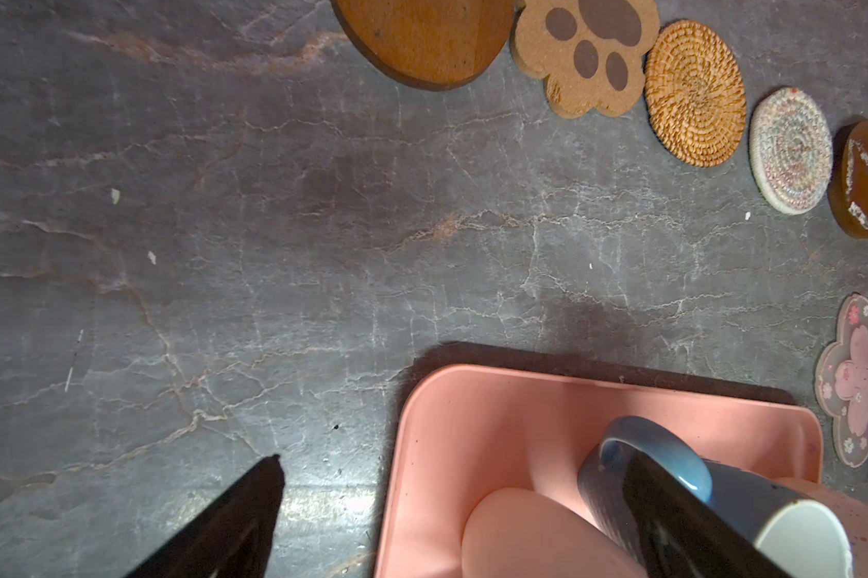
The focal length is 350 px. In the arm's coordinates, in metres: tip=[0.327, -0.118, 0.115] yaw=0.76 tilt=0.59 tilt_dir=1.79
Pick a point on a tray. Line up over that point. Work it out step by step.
Tray: pixel (493, 427)
Going straight down, the gripper lands at: (388, 380)
Offset right in the picture ≈ 0.064 m
Offset up in the picture ≈ -0.030 m
Picture right, in the arm's axes = (cos(yaw), sin(yaw)) = (cos(0.76), sin(0.76)) = (0.725, 0.689)
Picture up, in the arm's axes = (-sin(yaw), cos(yaw)) = (-0.689, 0.725)
Move = offset right · picture right + offset up · picture up = 0.064 · (0.725, 0.689) + (-0.030) · (-0.689, 0.725) = (0.067, 0.022) m
New position = tip + move = (0.327, -0.118) + (0.067, 0.022) = (0.394, -0.096) m
Distance to move = √(0.067² + 0.022²) = 0.071 m
Lined up before the move (within 0.02 m)? 0.071 ≥ 0.02, so no
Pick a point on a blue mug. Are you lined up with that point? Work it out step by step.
Blue mug: pixel (768, 526)
Going straight down, the gripper lands at: (388, 380)
Offset right in the picture ≈ 0.135 m
Offset up in the picture ≈ -0.041 m
Picture right, in the arm's axes = (cos(yaw), sin(yaw)) = (cos(0.76), sin(0.76)) = (0.725, 0.689)
Picture up, in the arm's axes = (-sin(yaw), cos(yaw)) = (-0.689, 0.725)
Move = offset right · picture right + offset up · picture up = 0.135 · (0.725, 0.689) + (-0.041) · (-0.689, 0.725) = (0.126, 0.063) m
New position = tip + move = (0.327, -0.118) + (0.126, 0.063) = (0.453, -0.055) m
Distance to move = √(0.126² + 0.063²) = 0.141 m
Lined up (within 0.02 m)? 0.141 ≥ 0.02, so no
